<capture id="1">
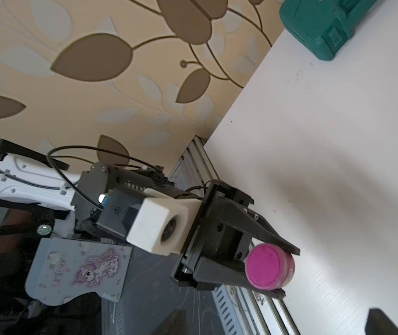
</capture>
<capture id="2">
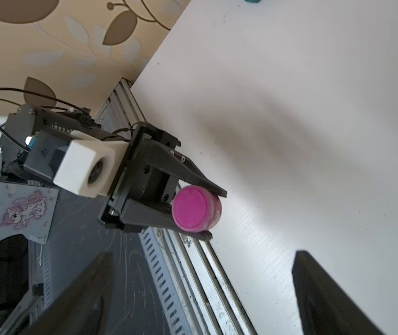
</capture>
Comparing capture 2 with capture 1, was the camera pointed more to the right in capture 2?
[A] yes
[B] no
A
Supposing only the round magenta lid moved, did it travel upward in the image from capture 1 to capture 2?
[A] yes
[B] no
A
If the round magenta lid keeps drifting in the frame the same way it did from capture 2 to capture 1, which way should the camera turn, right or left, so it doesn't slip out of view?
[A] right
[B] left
A
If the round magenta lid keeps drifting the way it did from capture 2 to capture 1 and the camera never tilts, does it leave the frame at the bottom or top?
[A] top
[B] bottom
B
